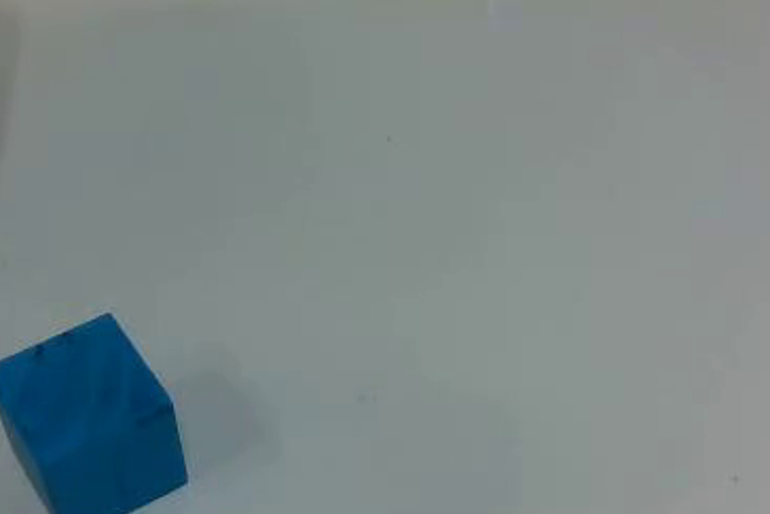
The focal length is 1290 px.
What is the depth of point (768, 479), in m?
0.459
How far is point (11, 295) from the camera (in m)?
0.529
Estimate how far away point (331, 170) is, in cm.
57.0
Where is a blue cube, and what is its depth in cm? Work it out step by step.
Position in the image: (89, 428)
Endpoints: (51, 338), (132, 510)
Size in pixels = √((132 − 51)² + (510 − 338)²) = 190 px
Actual size ≈ 6.7 cm
Depth = focal length × actual size / size in pixels = 1290 × 6.7 / 190 = 45.5 cm
